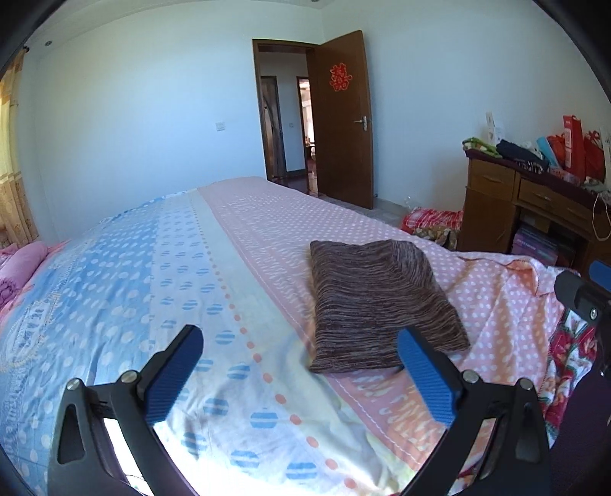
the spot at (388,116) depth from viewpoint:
6.1 feet
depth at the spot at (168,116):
5.7 feet
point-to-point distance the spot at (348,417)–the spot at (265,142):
8.7 feet
